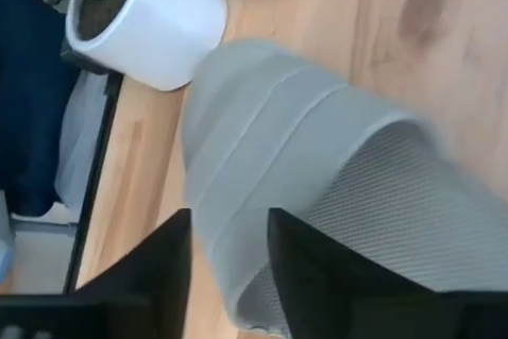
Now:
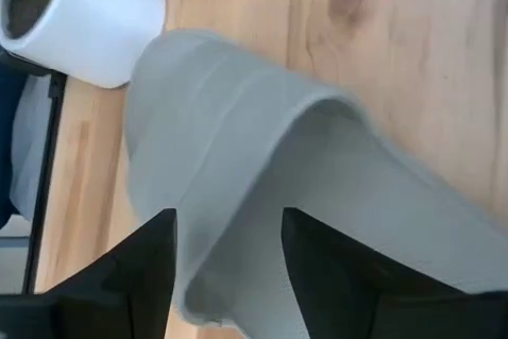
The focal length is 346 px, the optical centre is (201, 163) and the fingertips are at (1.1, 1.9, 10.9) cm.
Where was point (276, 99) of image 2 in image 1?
[348, 119]
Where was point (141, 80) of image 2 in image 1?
[203, 87]
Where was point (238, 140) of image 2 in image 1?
[305, 155]
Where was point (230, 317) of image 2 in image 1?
[277, 326]
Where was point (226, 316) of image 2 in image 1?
[274, 324]
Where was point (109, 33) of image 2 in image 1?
[171, 40]
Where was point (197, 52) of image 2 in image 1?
[263, 65]
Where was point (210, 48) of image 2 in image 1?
[277, 62]
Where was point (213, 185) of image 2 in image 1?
[276, 196]
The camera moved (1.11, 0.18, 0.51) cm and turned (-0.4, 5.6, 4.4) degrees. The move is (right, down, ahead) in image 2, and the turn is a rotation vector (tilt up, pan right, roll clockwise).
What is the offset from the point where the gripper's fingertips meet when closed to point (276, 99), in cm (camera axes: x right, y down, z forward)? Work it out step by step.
Match in image 1: (348, 119)
Lens distortion: small
Without the rotation = (348, 119) rotated by (0.4, -5.6, -4.4) degrees = (306, 109)
Parallax in x = 306 - 276 = 30 px
Pixels from centre = 306 - 201 = 105 px
Depth = (focal length * move right - pixels from centre * move ahead) / parallax = (346 * 1.11 - 105 * 0.51) / 30 = (384.06 - 53.55) / 30 = 330.51 / 30 = 11.0 cm
Right of the camera = (x - centre x) * depth / focal length = (276 - 201) * 11.0 / 346 = 2.4 cm
Down from the camera = (y - centre y) * depth / focal length = (99 - 163) * 11.0 / 346 = -2.0 cm
Offset = (right, down, depth) - fingertips = (2.4, -2.0, 11.0) - (1.1, 1.9, 10.9) = (1.3, -3.9, 0.1) cm
If I closed now, would that point be between the fingertips? no
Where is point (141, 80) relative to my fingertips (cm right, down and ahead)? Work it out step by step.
Match in image 1: (203, 87)
Lens distortion: small
Without the rotation = (203, 87) rotated by (0.4, -5.6, -4.4) degrees = (163, 85)
Parallax in x = 163 - 141 = 22 px
Pixels from centre = 163 - 201 = -38 px
Depth = (focal length * move right - pixels from centre * move ahead) / parallax = (346 * 1.11 - (-38) * 0.51) / 22 = (384.06 - (-19.38)) / 22 = 403.44 / 22 = 18.3 cm
Right of the camera = (x - centre x) * depth / focal length = (141 - 201) * 18.3 / 346 = -3.2 cm
Down from the camera = (y - centre y) * depth / focal length = (80 - 163) * 18.3 / 346 = -4.4 cm
Offset = (right, down, depth) - fingertips = (-3.2, -4.4, 18.3) - (1.1, 1.9, 10.9) = (-4.3, -6.3, 7.4) cm
If I closed now, would that point be between the fingertips? no
